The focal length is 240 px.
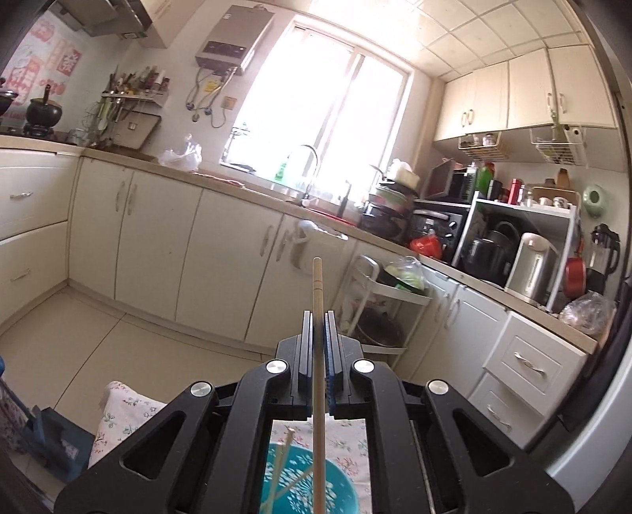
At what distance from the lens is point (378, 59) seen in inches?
58.62

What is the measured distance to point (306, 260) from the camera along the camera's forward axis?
3.266 feet

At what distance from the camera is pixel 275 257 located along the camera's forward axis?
1.065 meters

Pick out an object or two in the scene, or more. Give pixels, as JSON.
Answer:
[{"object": "single chopstick", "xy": [317, 293]}, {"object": "teal basket", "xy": [336, 486]}]

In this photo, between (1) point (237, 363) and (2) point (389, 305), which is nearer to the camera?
(1) point (237, 363)

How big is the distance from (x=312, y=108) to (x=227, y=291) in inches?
52.02

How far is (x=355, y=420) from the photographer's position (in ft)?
1.373

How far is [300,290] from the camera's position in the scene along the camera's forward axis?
1129mm

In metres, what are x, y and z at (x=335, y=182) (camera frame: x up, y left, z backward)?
(0.514, -0.147, -1.631)

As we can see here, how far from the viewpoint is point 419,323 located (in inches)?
42.16

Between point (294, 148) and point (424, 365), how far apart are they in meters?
1.473

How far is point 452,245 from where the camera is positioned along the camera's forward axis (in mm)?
1194

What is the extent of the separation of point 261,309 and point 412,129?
1.675 metres

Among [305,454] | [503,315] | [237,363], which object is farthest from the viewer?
[237,363]

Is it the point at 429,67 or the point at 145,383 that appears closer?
the point at 145,383

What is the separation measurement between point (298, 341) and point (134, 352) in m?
1.115

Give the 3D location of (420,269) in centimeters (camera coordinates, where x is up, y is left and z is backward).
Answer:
(-5.6, -47.0, -101.2)

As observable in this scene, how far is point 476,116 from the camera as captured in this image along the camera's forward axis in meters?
1.140
